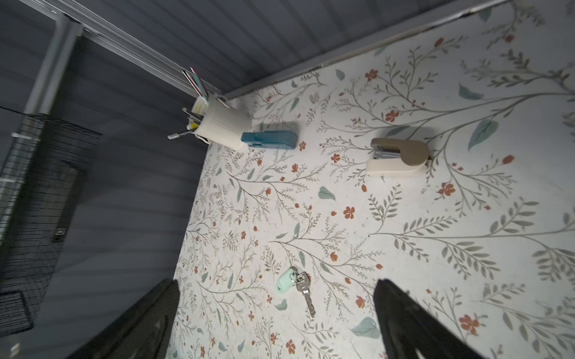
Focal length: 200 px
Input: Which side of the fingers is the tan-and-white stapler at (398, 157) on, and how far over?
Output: Right 140 mm.
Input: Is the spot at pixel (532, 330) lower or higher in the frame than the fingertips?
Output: Lower.
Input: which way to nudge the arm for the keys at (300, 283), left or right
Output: Right.
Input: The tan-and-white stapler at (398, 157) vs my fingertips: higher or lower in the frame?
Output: Higher.
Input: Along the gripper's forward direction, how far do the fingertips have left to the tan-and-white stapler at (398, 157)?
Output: Roughly 149 mm.
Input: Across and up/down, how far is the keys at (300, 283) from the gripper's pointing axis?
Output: Right 37 mm and down 186 mm.
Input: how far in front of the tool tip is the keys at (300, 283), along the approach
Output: Roughly 140 mm.
